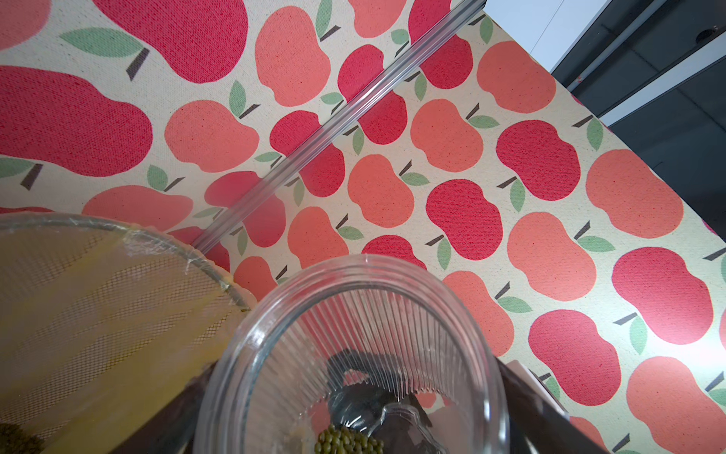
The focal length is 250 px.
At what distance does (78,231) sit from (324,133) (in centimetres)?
55.1

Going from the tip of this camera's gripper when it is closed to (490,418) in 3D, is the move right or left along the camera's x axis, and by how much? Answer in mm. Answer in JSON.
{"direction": "right", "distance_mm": 35}

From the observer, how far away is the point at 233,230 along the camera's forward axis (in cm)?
70.7

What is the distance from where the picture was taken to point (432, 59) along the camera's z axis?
65.8 cm

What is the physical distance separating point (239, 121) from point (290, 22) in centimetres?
18.7

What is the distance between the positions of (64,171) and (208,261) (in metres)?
0.302

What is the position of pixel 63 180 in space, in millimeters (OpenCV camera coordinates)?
(-424, -57, 364)

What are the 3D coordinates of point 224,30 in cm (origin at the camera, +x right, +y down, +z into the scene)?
(-18.9, -25.4, 35.9)

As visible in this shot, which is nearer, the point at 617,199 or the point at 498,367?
the point at 498,367

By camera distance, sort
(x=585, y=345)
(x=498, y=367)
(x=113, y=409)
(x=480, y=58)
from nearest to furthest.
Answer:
(x=498, y=367), (x=113, y=409), (x=585, y=345), (x=480, y=58)

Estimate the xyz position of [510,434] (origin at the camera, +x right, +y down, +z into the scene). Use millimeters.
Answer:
(47, 61, 78)

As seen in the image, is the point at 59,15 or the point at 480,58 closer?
the point at 59,15

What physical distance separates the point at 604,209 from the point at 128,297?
2.623 feet

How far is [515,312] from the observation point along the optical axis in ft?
1.814

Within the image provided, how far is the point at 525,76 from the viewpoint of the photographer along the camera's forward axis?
0.604 metres

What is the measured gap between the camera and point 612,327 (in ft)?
1.702

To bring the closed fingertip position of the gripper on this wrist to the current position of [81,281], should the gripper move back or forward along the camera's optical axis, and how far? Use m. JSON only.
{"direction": "forward", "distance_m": 0.099}

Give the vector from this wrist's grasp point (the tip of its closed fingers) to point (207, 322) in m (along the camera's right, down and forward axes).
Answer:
(-0.146, 0.040, 0.150)

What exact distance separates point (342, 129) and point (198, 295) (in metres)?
0.534

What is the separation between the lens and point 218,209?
651 mm

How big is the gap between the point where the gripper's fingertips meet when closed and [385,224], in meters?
0.541

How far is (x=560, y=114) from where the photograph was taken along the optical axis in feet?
1.896

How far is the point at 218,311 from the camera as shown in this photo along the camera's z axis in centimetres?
24.9

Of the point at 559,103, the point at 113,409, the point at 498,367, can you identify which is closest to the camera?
the point at 498,367

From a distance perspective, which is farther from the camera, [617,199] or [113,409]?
[617,199]

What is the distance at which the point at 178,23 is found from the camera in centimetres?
31.9

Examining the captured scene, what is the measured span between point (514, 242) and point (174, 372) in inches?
24.52
